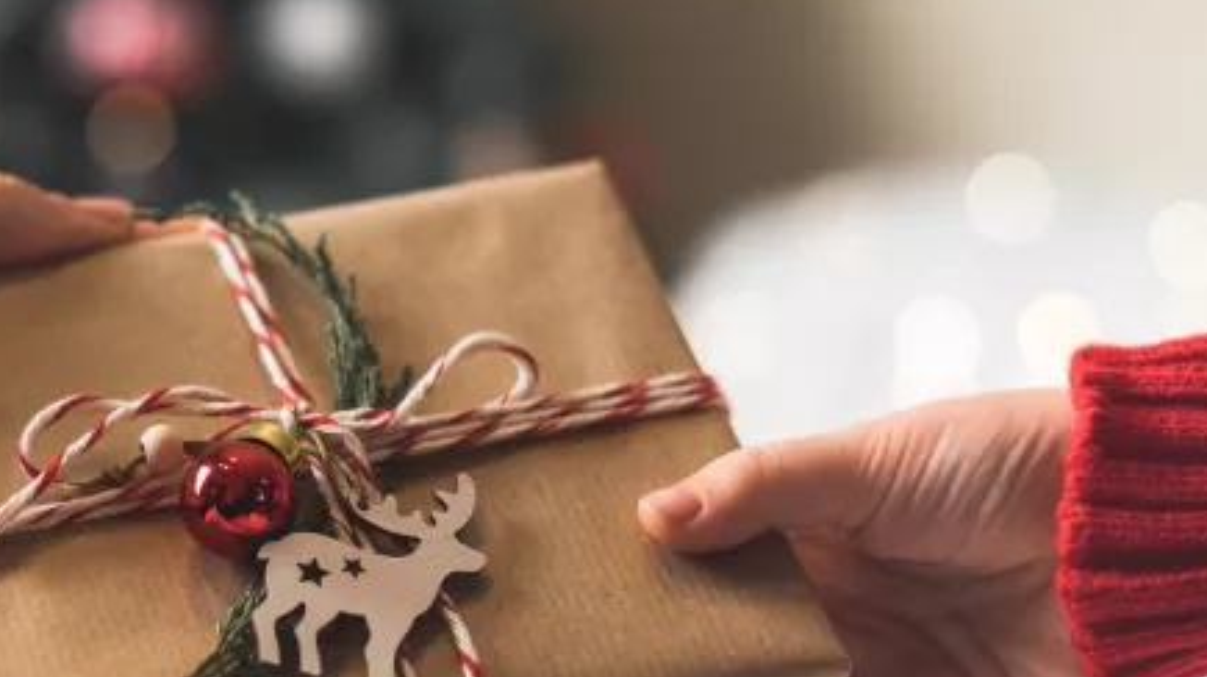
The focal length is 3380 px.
For this image, determine the depth of the green fir sprig near (351, 395). I need it in centimetres.
Approximately 76 centimeters.
For the point at (972, 117) and the white wooden reindeer ornament near (364, 584), which is farther from the camera?
The point at (972, 117).
In terms of distance to the camera, which is greater: the point at (600, 567) or the red bauble on tree near (140, 34)?
The red bauble on tree near (140, 34).
How far from the camera would you say the point at (498, 98) is in centimetres?
Approximately 142 centimeters.
How distant is the red bauble on tree near (140, 34) from the white wooden reindeer ornament near (364, 584) in centimetres?
Approximately 65 centimeters.
From where this photo was taken, how far away is the point at (151, 40) in centimetres?
Approximately 134 centimeters.
